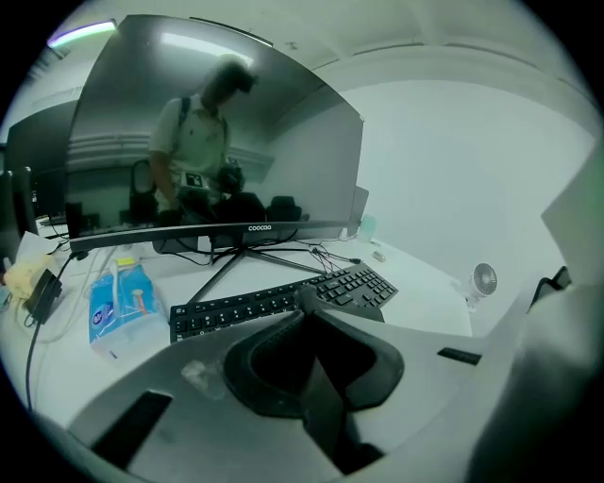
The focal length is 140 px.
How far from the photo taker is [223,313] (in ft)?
0.534

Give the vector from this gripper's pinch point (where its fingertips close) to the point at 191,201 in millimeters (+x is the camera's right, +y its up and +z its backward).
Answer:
(-162, 107, -51)

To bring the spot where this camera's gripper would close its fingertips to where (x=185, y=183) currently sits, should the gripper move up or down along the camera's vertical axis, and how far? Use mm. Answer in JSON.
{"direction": "up", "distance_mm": 129}

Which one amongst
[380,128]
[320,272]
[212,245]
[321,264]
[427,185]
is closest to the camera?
[212,245]

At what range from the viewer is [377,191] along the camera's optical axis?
2.542ft

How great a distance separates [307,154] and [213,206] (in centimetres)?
20.2

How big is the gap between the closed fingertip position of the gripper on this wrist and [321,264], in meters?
0.289

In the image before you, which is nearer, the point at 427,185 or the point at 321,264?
the point at 321,264

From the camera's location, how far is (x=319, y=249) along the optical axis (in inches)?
19.45

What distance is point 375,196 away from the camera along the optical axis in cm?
79.3

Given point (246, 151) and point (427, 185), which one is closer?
point (246, 151)

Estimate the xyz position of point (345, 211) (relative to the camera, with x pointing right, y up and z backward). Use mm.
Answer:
(127, 86, -416)

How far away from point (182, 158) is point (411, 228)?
0.902 metres

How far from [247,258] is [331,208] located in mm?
248

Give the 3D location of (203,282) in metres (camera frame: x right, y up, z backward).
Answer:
(-0.186, -0.079, -0.227)

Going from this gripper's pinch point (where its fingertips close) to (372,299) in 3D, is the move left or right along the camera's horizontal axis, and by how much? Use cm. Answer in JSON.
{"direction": "right", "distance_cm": 13.3}

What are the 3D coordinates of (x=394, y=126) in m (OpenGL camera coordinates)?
(0.539, 0.671, -0.621)

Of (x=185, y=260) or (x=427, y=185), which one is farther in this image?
(x=427, y=185)

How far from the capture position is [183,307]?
148mm

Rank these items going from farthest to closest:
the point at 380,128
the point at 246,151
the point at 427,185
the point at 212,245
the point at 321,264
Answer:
the point at 380,128 → the point at 427,185 → the point at 321,264 → the point at 212,245 → the point at 246,151

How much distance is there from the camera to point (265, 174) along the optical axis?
222 mm

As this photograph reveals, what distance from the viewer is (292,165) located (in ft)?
0.820

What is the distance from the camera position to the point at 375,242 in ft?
2.411

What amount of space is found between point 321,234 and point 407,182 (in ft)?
1.881

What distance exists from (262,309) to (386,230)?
2.650 feet

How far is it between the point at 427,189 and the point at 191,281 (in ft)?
3.195

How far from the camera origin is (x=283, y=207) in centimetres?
26.8
